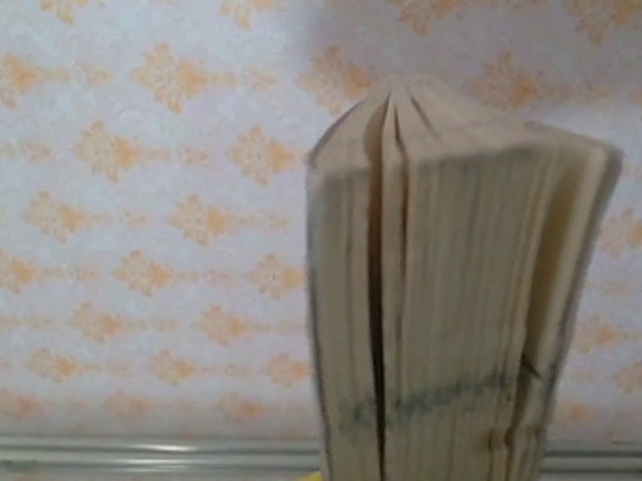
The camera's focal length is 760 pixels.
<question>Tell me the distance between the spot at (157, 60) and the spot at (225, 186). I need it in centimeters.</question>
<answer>12 centimetres</answer>
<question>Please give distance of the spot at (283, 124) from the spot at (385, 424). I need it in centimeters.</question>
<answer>54 centimetres</answer>
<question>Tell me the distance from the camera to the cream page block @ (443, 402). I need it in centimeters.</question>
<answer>6 centimetres</answer>
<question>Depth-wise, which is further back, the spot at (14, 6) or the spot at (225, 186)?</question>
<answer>the spot at (225, 186)</answer>
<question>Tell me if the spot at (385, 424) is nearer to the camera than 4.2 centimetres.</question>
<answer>no</answer>
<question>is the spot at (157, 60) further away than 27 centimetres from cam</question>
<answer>yes</answer>
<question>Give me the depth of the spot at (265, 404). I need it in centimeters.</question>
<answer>86 centimetres</answer>
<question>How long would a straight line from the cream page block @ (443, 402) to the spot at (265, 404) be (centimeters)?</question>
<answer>82 centimetres</answer>
